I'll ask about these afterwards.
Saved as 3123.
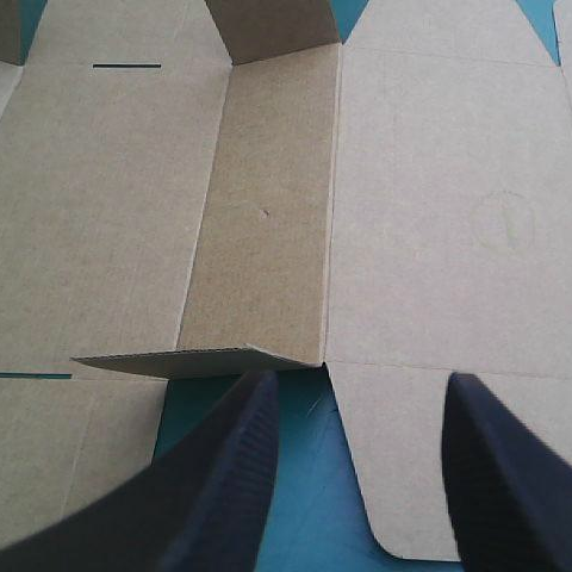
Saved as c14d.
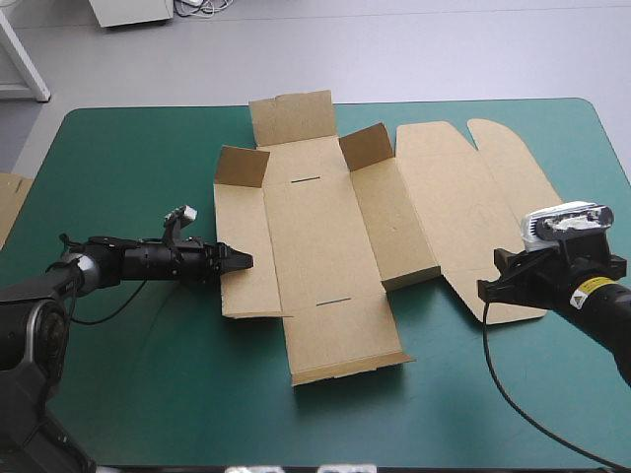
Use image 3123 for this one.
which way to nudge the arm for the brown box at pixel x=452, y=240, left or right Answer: Going by the photo, right.
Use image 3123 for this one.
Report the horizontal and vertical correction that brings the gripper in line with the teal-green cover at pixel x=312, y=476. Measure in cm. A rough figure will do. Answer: 3 cm left and 16 cm down to line up with the teal-green cover at pixel x=312, y=476.
